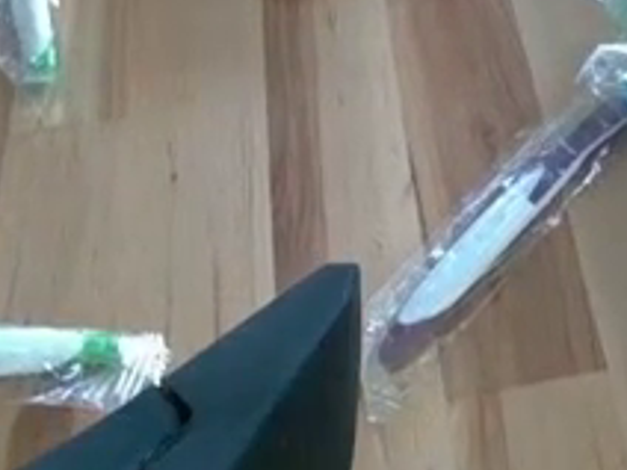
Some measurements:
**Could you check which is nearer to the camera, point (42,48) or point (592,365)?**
Point (592,365).

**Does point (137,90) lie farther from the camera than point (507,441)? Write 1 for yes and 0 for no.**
1

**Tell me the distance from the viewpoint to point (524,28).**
31.4 cm.

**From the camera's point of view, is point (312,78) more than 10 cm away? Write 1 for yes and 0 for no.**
1

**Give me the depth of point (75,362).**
28.0 cm.

